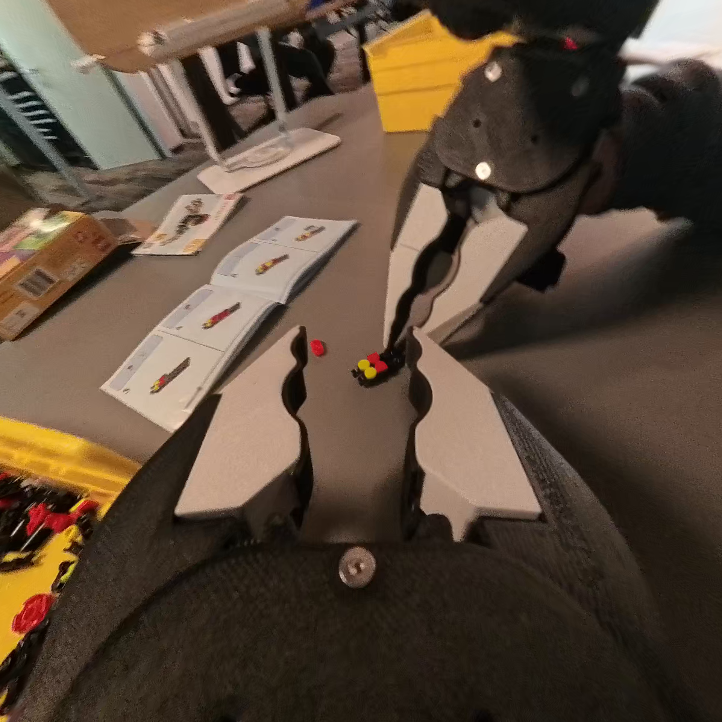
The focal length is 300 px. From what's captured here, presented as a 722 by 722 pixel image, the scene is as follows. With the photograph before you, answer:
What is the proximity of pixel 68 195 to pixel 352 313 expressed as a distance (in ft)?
15.732

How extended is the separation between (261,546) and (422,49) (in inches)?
21.49

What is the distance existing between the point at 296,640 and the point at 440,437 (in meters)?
0.051

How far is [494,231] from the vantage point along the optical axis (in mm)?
153

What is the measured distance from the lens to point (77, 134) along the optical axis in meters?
3.395

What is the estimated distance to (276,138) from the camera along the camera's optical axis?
0.571m

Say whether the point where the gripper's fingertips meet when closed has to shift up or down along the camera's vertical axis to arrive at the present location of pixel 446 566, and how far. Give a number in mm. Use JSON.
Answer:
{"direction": "down", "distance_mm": 49}

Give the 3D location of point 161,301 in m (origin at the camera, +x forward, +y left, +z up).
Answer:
(0.319, 0.210, 0.063)

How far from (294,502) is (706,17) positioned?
44.53 inches

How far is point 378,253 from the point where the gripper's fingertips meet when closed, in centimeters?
16.9

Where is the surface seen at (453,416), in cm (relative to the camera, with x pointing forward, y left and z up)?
(8.5, -2.6, -1.6)

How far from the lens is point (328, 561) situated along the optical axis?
2.00 inches

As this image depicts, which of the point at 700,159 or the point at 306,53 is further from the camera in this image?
the point at 306,53

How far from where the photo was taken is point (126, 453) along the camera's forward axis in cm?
21.0

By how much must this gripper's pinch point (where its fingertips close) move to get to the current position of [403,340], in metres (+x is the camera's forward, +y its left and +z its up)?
(0.067, -0.031, 0.000)

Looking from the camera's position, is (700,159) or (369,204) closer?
(700,159)

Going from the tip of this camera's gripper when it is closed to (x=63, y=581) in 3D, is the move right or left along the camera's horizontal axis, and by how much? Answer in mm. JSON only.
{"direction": "left", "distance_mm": 153}

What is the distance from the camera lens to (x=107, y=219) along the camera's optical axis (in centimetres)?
36.3

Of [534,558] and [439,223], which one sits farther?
[439,223]

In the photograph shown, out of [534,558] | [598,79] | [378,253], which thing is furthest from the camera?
[378,253]

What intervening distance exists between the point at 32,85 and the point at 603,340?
5314 mm

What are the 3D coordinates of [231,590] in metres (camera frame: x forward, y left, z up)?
(0.047, 0.020, -0.036)

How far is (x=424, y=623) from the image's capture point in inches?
1.74

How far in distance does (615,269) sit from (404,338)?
16.3cm

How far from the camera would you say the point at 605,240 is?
24.3 cm

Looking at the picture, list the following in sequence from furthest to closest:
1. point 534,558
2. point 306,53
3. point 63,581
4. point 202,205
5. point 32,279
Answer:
point 306,53
point 202,205
point 32,279
point 63,581
point 534,558

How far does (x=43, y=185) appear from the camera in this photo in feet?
12.578
